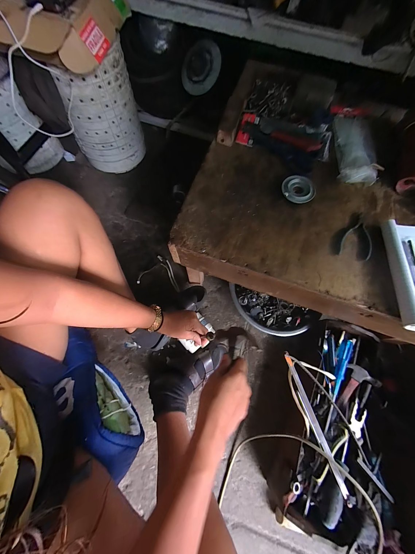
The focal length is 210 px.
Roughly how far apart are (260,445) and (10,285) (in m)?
0.665

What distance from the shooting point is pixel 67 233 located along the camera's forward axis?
0.352 m

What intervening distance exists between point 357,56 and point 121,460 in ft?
3.600

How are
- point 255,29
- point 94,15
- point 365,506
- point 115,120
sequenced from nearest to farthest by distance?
point 365,506 < point 94,15 < point 255,29 < point 115,120

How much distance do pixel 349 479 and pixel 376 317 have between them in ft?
1.120

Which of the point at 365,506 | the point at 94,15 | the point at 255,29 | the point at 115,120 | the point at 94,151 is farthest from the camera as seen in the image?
the point at 94,151

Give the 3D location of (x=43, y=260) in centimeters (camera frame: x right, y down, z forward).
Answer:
(-26.9, -2.7, 34.1)

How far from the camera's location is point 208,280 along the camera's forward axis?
0.753m

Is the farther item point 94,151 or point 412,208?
point 94,151

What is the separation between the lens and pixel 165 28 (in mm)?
640

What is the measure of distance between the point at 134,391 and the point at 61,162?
92.8cm

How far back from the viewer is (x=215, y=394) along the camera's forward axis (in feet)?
0.999

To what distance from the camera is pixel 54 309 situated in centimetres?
31.3

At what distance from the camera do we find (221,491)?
54.2 cm

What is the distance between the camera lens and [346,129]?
1.766 feet

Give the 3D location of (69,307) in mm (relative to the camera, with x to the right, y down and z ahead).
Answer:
(-217, 48, 326)

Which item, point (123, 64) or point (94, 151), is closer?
point (123, 64)

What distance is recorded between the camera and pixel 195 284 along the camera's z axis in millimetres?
699

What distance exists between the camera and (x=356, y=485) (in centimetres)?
42.0

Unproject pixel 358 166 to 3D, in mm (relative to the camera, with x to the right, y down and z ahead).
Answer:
(349, -256, 479)

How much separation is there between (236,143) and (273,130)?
0.092 meters

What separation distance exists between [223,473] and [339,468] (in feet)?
0.954

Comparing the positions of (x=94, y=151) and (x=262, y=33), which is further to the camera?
(x=94, y=151)
